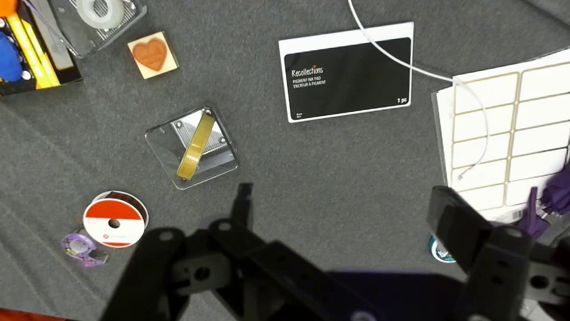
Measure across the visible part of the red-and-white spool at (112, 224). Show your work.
Real size ≈ 10.3 cm
Edge pixels: (103, 244), (128, 193)
Apparent size = sqrt((128 - 103)^2 + (244 - 193)^2) = 57 px
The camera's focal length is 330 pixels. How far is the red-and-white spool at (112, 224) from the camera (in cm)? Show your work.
Depth = focal length * real size / apparent size = 330 * 10.3 / 57 = 59.6 cm
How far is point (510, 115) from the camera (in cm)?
54.1
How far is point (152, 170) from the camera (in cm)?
54.9
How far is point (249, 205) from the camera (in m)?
0.14
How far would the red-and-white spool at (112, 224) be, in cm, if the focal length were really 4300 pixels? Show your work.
Depth = focal length * real size / apparent size = 4300 * 10.3 / 57 = 777.0 cm
